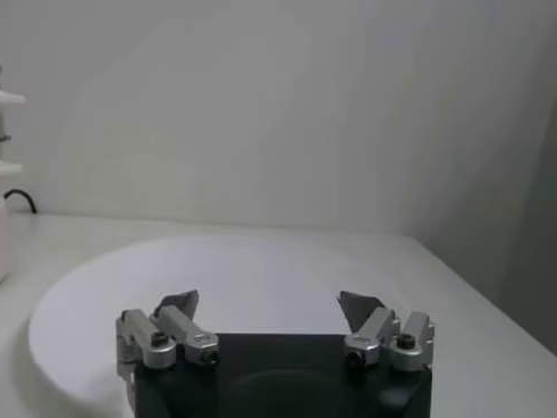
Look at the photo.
distance from camera to point x=469, y=216 (centimeters):
65
closest between point x=123, y=275 and point x=284, y=185:
point x=123, y=275
Euclidean distance point x=203, y=93 to point x=284, y=185 (centimeters):
19
est. distance point x=100, y=344 to point x=384, y=240 (centimeters):
46
lens-to-point x=100, y=344 distance (centimeters):
27
farther item, point x=384, y=240 vs point x=187, y=378:
point x=384, y=240
viewer distance to point x=203, y=93 (centimeters):
57
distance point x=469, y=216 to point x=187, y=378 (centimeters):
63
